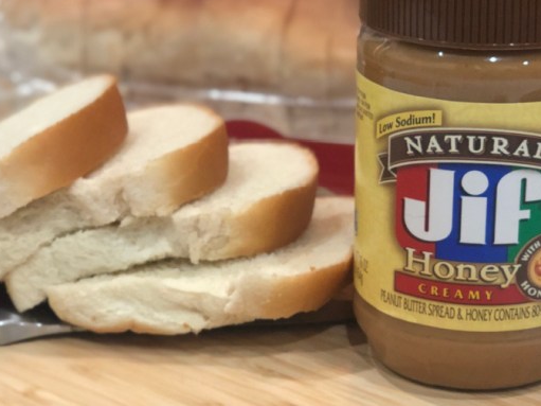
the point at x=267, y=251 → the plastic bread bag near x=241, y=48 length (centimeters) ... 19.7
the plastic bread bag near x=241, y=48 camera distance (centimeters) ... 79.2
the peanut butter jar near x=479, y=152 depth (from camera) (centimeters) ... 53.4
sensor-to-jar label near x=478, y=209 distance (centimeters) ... 54.0
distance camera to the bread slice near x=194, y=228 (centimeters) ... 60.2
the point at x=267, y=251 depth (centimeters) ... 61.6
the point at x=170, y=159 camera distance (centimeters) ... 60.2
